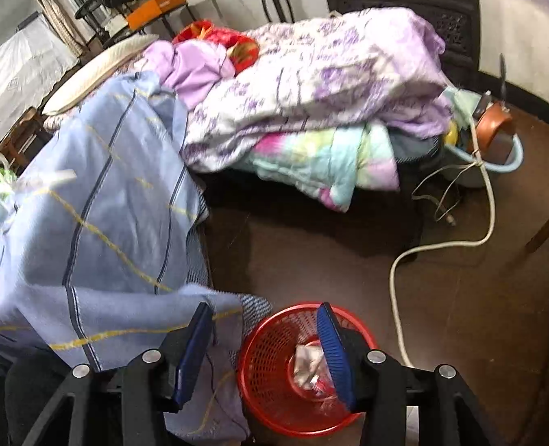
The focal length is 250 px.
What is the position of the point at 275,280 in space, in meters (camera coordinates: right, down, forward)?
(0.004, 0.139, 0.600)

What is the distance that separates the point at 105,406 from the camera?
51mm

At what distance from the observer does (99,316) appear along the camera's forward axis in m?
0.164

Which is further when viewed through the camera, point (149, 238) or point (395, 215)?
point (395, 215)

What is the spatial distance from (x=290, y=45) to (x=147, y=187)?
0.606m

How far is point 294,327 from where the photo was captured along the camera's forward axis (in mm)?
412

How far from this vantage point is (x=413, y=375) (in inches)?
2.58

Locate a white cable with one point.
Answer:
(392, 290)

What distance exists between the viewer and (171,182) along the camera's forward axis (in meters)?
0.440

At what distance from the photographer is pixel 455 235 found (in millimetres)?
517

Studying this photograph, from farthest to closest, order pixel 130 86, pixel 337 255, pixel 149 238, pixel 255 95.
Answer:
pixel 337 255 > pixel 130 86 > pixel 255 95 > pixel 149 238

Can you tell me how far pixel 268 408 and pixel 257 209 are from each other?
53.7 centimetres

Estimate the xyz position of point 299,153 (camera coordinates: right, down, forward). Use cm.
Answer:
(3.9, -11.0, 38.1)

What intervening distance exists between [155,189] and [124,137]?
0.358ft

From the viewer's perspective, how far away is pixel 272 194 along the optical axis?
74.9 centimetres

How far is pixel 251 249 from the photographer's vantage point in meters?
0.666

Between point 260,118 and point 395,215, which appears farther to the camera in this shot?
point 395,215

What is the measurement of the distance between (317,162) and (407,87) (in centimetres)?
18.0
